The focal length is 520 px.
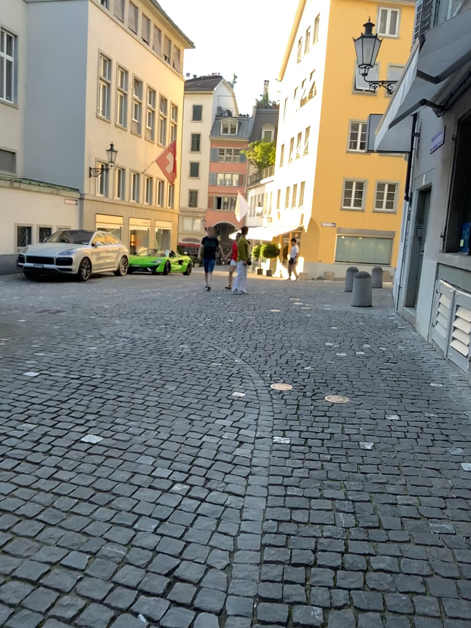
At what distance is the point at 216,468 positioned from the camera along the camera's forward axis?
2.85m

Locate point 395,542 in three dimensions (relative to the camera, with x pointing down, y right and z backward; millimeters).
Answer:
(989, 675, -2203)

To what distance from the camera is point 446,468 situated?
289 centimetres

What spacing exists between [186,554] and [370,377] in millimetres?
3009

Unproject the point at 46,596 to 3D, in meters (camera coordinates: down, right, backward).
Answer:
(0.99, -0.64, -1.79)

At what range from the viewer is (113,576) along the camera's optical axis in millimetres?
1916

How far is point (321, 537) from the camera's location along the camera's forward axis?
2.24 meters

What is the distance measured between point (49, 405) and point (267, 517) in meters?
1.88

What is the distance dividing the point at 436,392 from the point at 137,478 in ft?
8.90

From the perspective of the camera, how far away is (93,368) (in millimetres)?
4609

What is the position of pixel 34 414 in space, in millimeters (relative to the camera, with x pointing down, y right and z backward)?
(694, -1292, -3379)

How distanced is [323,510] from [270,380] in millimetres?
2169

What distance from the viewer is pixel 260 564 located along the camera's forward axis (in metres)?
2.04

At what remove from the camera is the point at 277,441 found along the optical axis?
10.7ft

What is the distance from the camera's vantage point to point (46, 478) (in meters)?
2.57

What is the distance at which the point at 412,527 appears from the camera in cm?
231

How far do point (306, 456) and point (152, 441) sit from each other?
919 mm
